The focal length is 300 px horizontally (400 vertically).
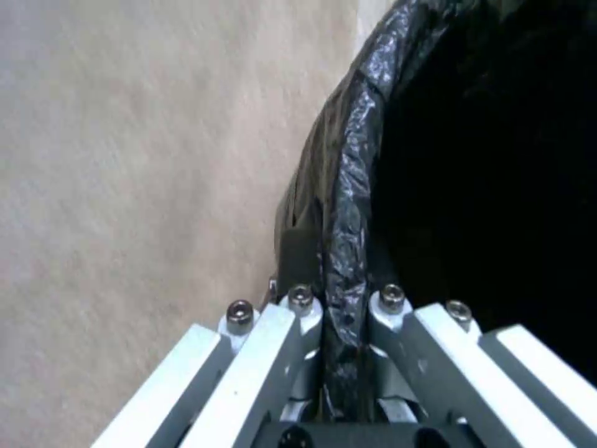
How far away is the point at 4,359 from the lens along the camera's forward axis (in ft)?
0.916

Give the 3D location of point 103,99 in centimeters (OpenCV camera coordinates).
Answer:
(-22.3, -10.6, 34.2)

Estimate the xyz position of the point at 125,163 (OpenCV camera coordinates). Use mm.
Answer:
(-193, -50, 333)

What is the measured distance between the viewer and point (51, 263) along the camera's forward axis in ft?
0.978

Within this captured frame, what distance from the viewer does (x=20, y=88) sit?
1.074 ft

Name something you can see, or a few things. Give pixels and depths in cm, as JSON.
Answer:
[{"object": "black bag liner", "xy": [348, 205], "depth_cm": 10.0}]

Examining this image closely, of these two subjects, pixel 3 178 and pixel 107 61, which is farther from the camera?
pixel 107 61

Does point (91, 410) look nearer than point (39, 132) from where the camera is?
Yes

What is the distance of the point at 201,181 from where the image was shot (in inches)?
13.76

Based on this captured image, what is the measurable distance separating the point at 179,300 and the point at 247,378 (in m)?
0.273

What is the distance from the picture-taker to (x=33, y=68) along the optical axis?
0.333 m

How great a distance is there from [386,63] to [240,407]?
0.328ft

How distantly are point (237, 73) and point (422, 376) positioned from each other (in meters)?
0.377

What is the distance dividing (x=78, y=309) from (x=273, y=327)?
30.3cm

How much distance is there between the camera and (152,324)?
0.304 m

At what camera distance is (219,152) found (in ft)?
1.188

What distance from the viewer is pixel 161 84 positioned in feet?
1.190

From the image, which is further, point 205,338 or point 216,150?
point 216,150
